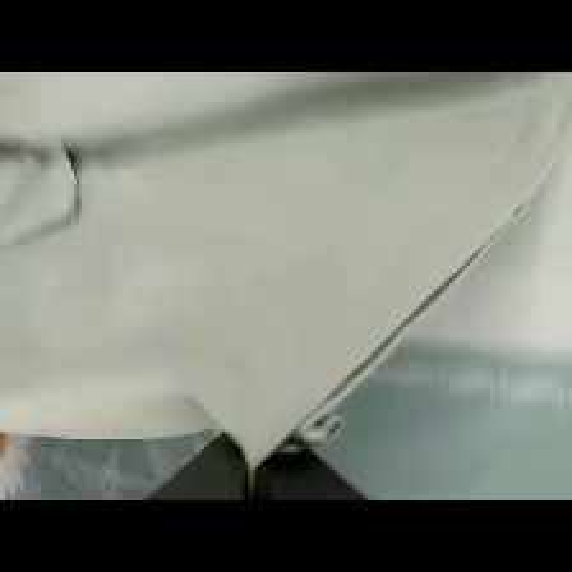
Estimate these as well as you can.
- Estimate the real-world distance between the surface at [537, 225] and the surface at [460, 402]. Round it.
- 11 cm.
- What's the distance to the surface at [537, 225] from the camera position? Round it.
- 31 cm.
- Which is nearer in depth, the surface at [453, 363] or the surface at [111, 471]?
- The surface at [453, 363].
